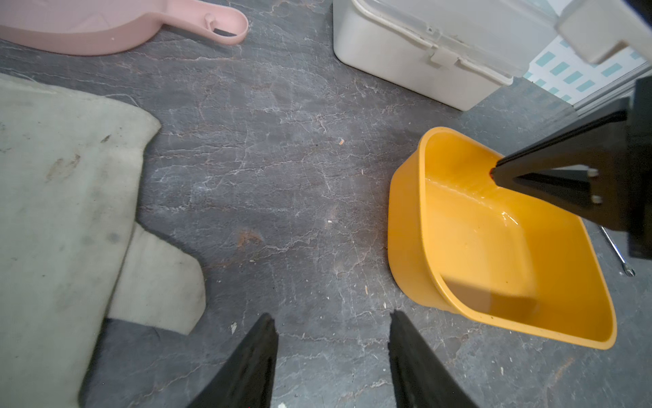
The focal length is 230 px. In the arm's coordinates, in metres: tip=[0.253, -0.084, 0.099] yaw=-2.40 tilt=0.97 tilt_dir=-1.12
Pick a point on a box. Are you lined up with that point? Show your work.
Box: at (405, 226)
Going straight down, the gripper lands at: (283, 322)
Offset right in the image ≈ 0.090 m
Offset up in the image ≈ 0.067 m
Image right, in the arm's axes = (cos(yaw), sin(yaw)) = (cos(-2.40), sin(-2.40)) = (-0.737, -0.675)
Image up, in the arm's axes = (-sin(yaw), cos(yaw)) = (0.675, -0.737)
Move = offset right × image right + offset up × image up = 0.090 × (-0.737, -0.675) + 0.067 × (0.675, -0.737) = (-0.021, -0.110) m
Goal = tip + move = (0.253, -0.084) + (-0.021, -0.110) = (0.232, -0.194) m
Length of the move = √((-0.021)² + (-0.110)²) = 0.112 m
Lined up (within 0.02 m)? 0.112 ≥ 0.02, so no
